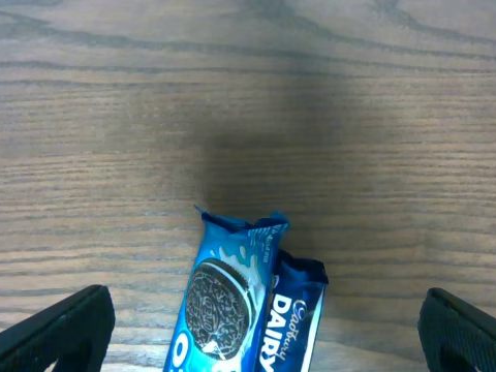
### Determine the displacement, expressed in the gripper frame, that brings the fingertips to the blue Oreo pack at (218,329). Tell me briefly.
0.9 inches left, 2.5 inches down and 1.8 inches forward in the gripper frame.

